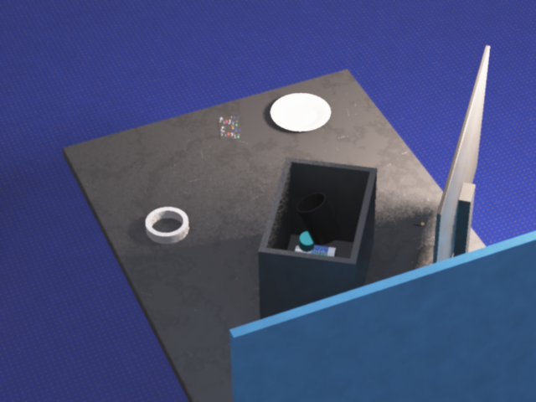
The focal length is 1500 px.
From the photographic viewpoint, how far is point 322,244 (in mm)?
3238

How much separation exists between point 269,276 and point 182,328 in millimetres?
241

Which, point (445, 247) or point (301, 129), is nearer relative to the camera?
point (445, 247)

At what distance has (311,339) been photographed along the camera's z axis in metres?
2.621

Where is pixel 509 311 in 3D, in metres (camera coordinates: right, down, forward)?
(0.451, 0.206, 2.806)

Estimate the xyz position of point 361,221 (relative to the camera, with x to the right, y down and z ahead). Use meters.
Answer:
(0.194, 0.043, 3.113)

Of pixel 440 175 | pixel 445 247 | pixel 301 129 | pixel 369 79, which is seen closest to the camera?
pixel 445 247

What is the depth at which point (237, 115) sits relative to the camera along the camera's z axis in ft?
12.219

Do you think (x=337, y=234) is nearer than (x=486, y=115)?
Yes

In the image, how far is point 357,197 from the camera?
3286mm

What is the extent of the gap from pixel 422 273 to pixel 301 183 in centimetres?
70.1

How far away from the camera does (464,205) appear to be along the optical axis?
307.6 centimetres

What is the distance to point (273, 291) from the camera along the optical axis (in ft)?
10.234

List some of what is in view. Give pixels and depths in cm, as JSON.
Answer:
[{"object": "cylinder", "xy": [306, 242], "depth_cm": 327.5}]

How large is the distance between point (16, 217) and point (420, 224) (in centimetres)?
156.3

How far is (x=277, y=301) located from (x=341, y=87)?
849mm

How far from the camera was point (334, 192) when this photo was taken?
3.290 metres

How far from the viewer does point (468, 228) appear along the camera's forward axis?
3127mm
